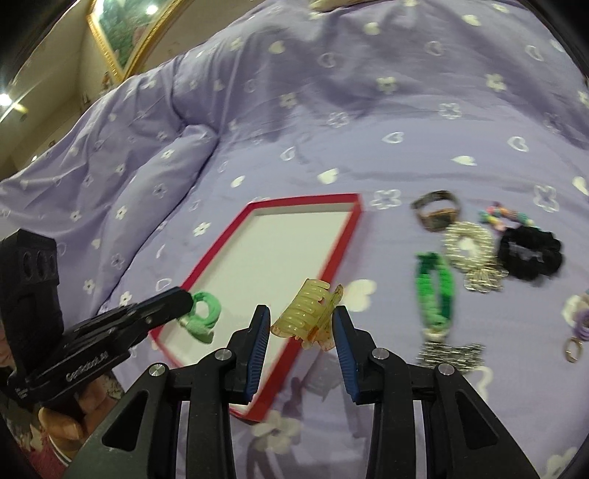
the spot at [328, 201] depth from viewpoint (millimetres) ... 323
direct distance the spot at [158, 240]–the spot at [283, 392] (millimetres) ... 541
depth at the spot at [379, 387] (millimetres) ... 65
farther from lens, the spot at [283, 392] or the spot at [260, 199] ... spot at [260, 199]
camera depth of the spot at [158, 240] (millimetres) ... 533
